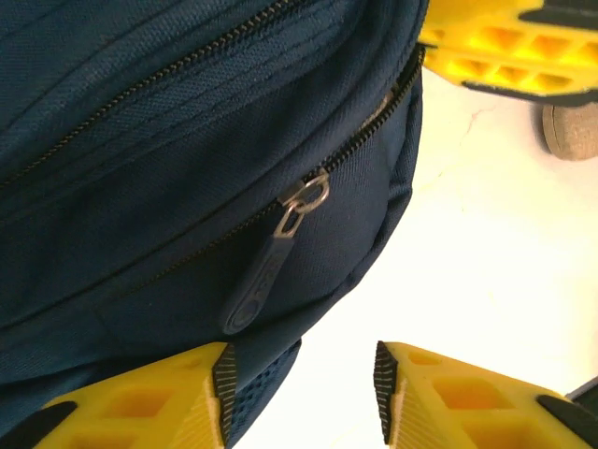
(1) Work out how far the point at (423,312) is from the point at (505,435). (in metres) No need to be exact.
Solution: 0.23m
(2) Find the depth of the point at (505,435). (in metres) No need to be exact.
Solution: 0.06m
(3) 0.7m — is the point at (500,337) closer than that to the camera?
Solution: yes
